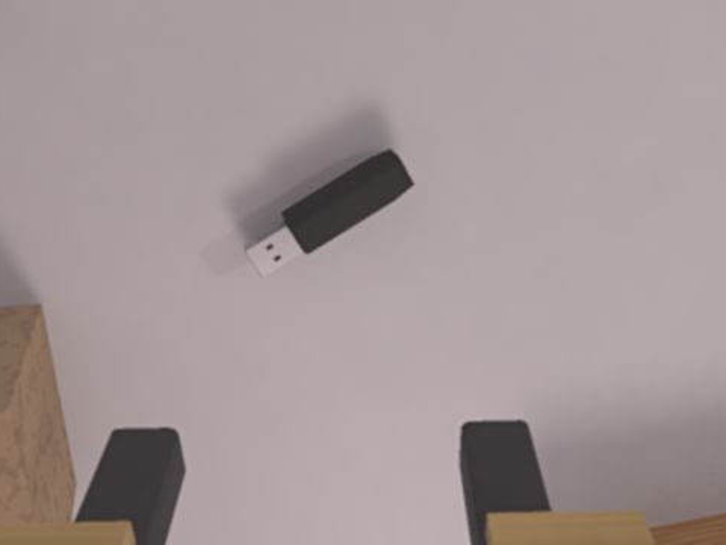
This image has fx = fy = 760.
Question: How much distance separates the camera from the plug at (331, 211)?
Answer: 18 cm

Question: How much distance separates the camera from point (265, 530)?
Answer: 23 cm

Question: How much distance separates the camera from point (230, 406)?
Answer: 21 cm

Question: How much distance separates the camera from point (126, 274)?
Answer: 19 cm

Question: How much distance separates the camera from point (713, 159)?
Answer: 22 cm

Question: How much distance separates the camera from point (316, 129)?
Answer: 19 cm

